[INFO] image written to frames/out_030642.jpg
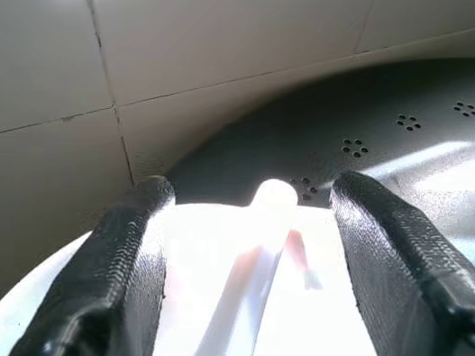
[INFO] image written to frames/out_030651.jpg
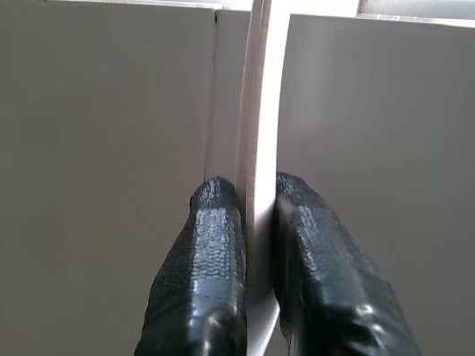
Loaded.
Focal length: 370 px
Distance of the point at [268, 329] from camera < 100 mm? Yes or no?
Yes.
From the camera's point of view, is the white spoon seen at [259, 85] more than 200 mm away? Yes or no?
No.
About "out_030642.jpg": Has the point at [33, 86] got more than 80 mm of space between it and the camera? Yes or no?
Yes.
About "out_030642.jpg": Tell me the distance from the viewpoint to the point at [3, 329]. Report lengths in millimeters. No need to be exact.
107 mm, roughly.
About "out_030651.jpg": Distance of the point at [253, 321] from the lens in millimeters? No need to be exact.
83 mm or so.
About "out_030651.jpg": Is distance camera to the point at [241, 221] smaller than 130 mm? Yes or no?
Yes.
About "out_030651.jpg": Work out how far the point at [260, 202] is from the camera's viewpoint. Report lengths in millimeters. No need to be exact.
Close to 81 mm.
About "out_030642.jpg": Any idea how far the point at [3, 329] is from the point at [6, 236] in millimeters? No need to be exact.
194 mm
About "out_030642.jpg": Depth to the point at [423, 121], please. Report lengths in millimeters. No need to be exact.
The point at [423, 121] sits about 266 mm away.
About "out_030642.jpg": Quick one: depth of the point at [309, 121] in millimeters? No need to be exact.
About 264 mm.
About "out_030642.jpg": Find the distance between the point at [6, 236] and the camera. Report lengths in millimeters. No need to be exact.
Around 270 mm.
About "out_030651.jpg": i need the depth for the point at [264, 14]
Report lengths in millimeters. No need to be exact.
About 84 mm.
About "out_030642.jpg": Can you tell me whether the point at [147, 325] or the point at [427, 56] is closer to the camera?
The point at [147, 325] is closer.
